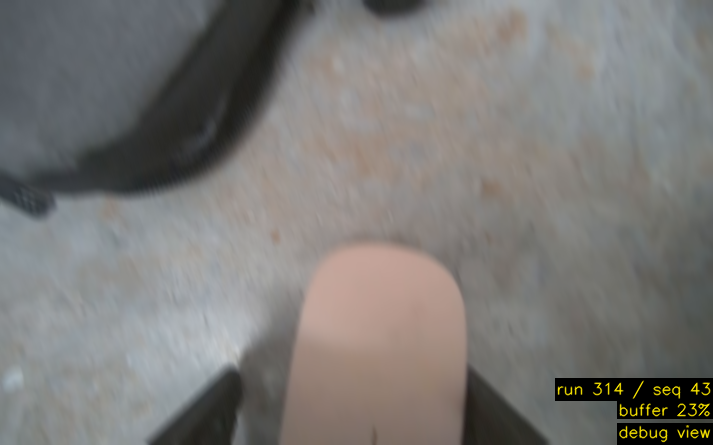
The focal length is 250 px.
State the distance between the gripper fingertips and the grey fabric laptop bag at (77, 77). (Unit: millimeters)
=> The Euclidean distance from the gripper fingertips to the grey fabric laptop bag at (77, 77) is 123 millimetres.
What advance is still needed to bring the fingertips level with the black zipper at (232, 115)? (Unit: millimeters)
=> Ignoring sideways offset, the black zipper at (232, 115) is ahead of the fingertips along the gripper's axis by 40 millimetres.
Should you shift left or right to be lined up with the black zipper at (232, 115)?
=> To reach the black zipper at (232, 115), the hand has to go left.
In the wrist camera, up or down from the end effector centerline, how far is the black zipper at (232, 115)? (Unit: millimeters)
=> The vertical component of the black zipper at (232, 115)'s offset from the gripper axis, in the wrist image, is 81 millimetres up.
